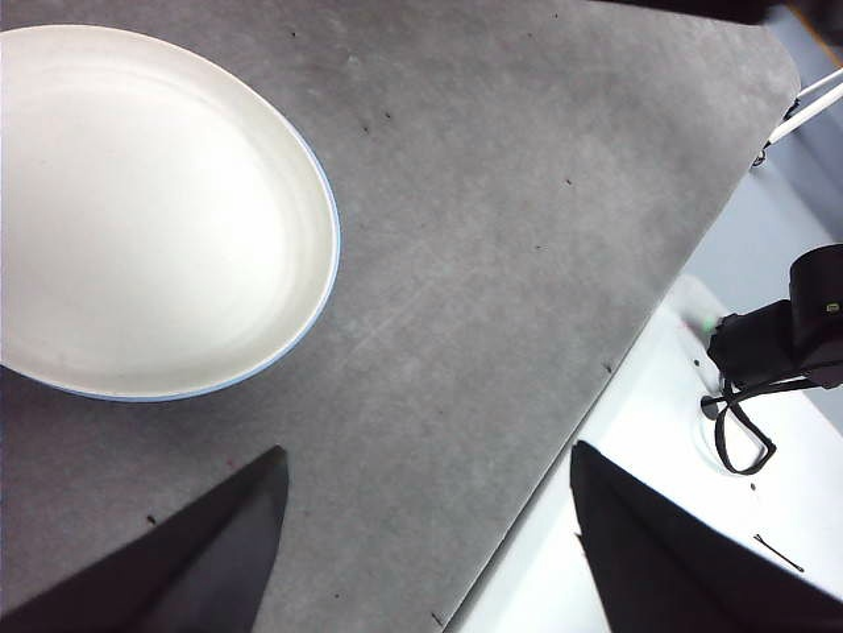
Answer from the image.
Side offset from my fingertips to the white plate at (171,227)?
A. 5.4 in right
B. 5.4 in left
B
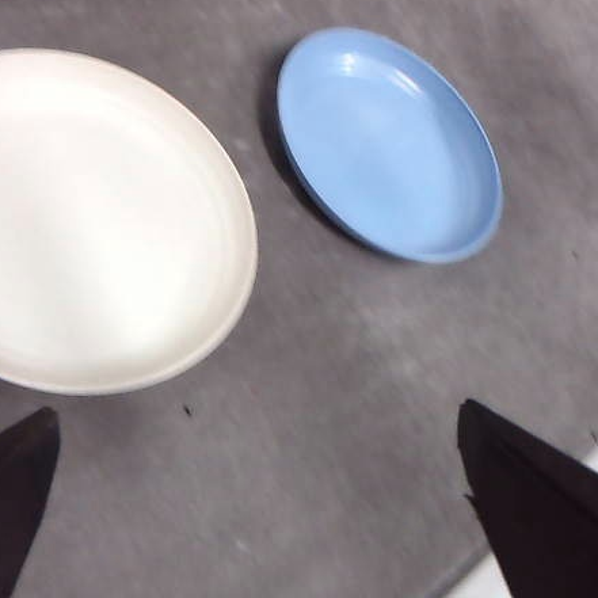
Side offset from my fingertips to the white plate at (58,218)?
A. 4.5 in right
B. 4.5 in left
B
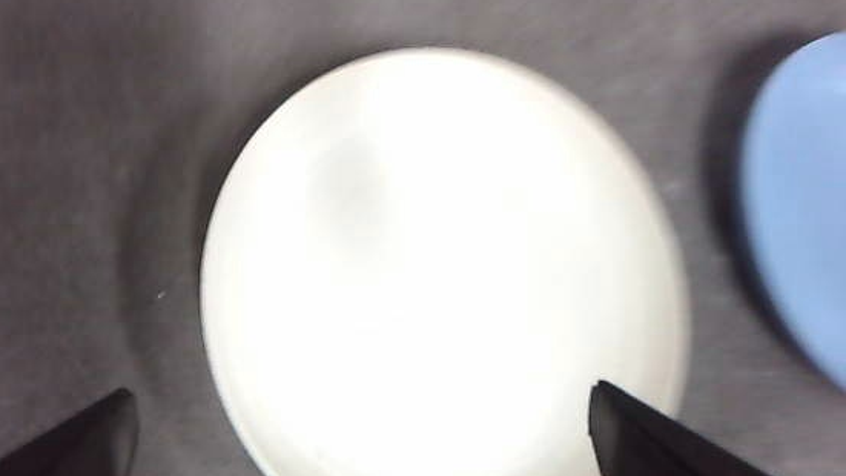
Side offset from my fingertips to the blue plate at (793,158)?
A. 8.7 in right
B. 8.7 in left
A
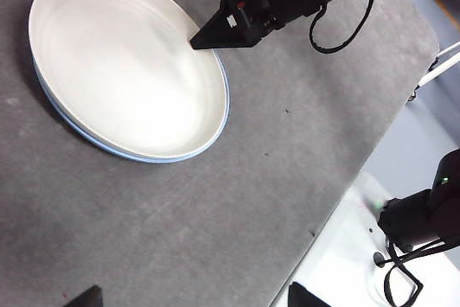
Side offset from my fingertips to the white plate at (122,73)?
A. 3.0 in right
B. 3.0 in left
B
